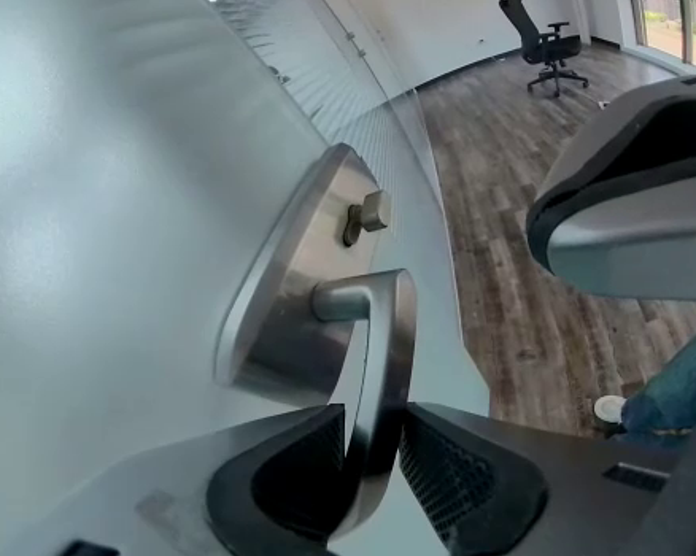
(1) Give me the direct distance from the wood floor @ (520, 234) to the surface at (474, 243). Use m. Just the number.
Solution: 0.26
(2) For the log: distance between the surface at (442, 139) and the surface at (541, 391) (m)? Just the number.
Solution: 2.32
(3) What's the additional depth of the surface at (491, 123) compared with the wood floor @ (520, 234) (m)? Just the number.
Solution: 0.69
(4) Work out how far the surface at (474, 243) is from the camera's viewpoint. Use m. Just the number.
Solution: 1.25
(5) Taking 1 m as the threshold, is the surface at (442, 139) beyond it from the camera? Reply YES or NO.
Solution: YES
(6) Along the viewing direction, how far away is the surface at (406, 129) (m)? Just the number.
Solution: 1.22
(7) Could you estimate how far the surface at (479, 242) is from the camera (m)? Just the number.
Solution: 1.23
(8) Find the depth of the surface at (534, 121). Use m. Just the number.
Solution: 1.48
